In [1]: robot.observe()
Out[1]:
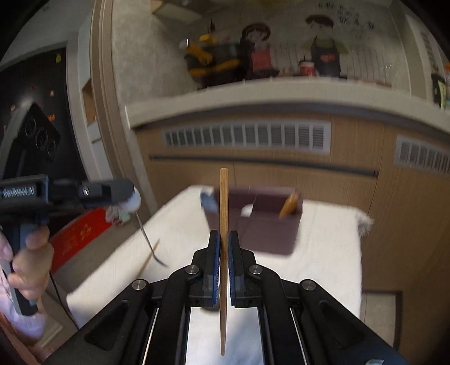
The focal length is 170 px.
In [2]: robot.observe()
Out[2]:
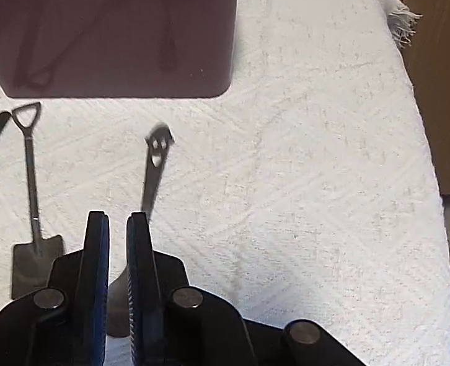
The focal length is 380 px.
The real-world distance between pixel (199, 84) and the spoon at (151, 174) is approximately 7 cm.
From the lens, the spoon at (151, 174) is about 23 cm away.
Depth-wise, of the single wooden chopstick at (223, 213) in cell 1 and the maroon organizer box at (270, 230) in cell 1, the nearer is the single wooden chopstick.
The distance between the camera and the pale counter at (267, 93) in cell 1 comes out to 36 cm.
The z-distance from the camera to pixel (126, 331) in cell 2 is 18 cm.
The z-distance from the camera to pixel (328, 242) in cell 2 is 21 cm.
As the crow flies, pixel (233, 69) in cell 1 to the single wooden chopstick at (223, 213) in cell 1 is 69 cm.
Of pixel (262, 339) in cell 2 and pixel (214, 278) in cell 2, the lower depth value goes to pixel (262, 339) in cell 2.
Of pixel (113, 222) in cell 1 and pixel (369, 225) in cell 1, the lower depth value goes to pixel (369, 225) in cell 1.
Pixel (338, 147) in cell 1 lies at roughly 36 cm from the camera.
